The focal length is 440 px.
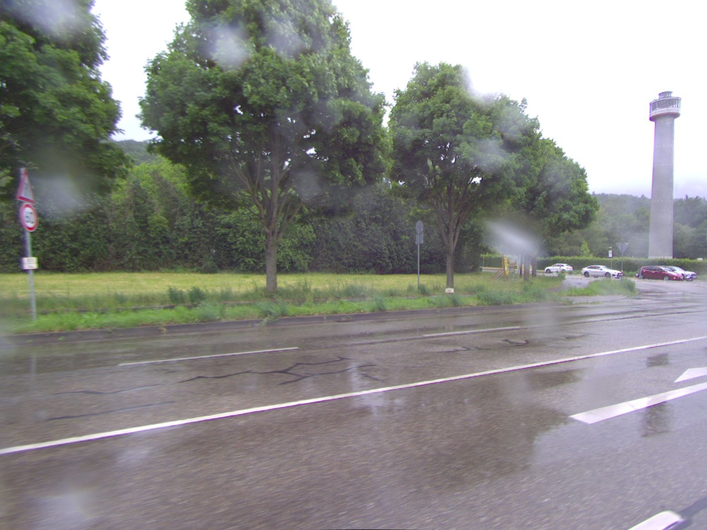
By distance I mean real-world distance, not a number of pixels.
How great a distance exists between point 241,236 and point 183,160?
29682 millimetres

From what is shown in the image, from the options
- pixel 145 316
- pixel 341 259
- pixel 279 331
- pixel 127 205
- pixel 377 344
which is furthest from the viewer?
pixel 341 259

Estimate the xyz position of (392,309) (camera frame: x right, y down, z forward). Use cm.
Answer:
(119, 129, 1319)

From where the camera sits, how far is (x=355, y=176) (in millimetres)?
15310

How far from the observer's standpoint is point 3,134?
541 inches

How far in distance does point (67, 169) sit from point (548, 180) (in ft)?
79.8

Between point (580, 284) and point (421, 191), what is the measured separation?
12104 mm

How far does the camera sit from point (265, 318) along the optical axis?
11236 mm

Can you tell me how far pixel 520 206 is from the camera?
2595 cm

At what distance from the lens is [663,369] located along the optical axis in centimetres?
615

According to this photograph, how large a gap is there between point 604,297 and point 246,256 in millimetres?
32514

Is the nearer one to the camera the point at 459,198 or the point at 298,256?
the point at 459,198

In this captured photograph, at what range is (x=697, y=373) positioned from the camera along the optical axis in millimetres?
5873

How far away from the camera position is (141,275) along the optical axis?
33.3 meters

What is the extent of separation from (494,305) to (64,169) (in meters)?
15.3

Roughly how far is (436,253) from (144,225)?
111ft

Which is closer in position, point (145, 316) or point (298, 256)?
point (145, 316)

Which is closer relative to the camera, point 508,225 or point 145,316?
point 145,316

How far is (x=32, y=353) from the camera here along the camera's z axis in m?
9.67

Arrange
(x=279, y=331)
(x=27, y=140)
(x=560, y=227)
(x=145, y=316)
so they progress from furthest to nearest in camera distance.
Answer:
(x=560, y=227), (x=27, y=140), (x=279, y=331), (x=145, y=316)

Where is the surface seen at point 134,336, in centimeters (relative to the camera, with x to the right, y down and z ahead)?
(-492, 154, 1000)

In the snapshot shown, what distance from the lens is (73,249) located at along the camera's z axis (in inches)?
1568

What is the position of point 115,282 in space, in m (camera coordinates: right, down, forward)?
(-14.48, 1.00, 27.19)
